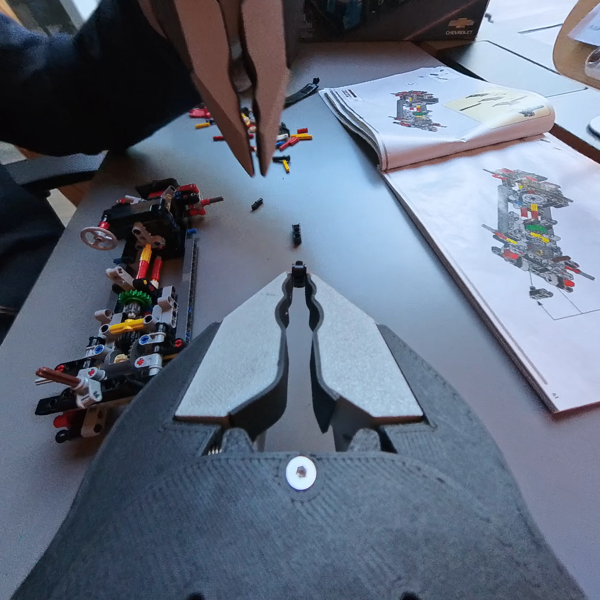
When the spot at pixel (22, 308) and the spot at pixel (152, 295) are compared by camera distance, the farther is the spot at pixel (22, 308).
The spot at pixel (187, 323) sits one hundred ninety-eight millimetres from the camera.
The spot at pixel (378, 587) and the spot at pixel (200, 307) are two hundred five millimetres apart.
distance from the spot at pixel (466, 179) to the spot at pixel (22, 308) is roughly four hundred fifty-one millimetres
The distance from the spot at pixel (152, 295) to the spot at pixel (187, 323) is thirty-eight millimetres.
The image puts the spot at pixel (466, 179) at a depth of two hundred fifty-nine millimetres.
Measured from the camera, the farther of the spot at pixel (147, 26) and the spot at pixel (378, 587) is the spot at pixel (147, 26).
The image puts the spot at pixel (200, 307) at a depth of two hundred fifteen millimetres.
